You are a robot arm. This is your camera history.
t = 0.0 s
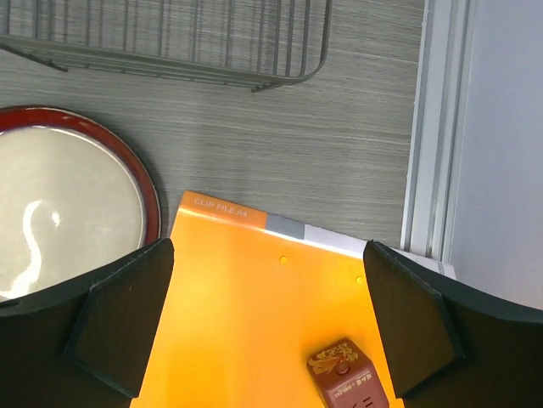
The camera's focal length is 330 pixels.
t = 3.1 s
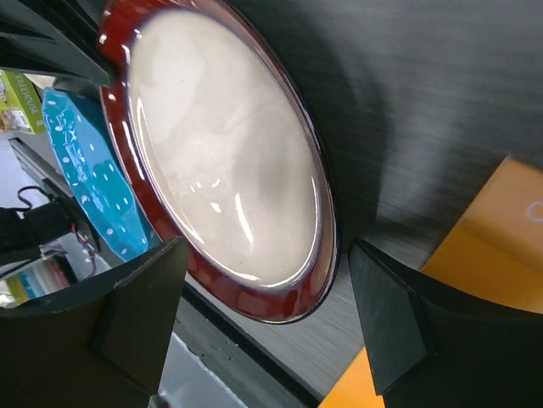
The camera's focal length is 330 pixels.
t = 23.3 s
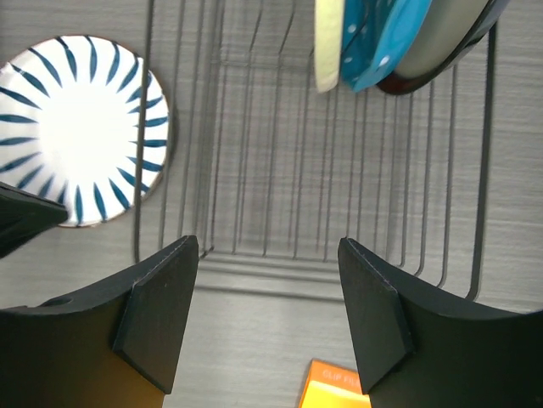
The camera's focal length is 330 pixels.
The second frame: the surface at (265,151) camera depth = 15.9 centimetres
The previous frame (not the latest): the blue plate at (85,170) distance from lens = 37.9 centimetres
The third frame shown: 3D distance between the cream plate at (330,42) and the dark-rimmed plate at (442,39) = 8.4 centimetres
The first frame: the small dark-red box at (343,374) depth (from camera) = 31.4 centimetres
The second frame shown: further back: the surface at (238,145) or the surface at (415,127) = The surface at (238,145)
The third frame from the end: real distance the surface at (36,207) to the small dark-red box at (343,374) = 32.4 centimetres
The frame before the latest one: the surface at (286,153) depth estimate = 15.1 centimetres
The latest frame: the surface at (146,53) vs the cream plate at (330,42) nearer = The cream plate at (330,42)
